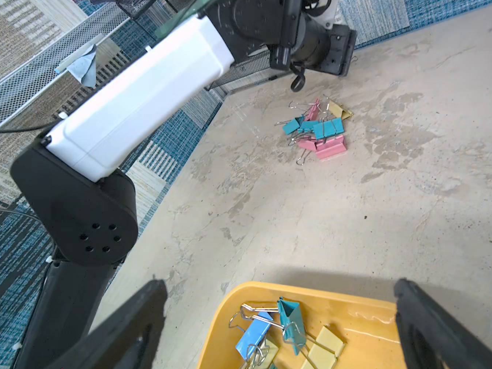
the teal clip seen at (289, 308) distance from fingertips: 0.214 metres
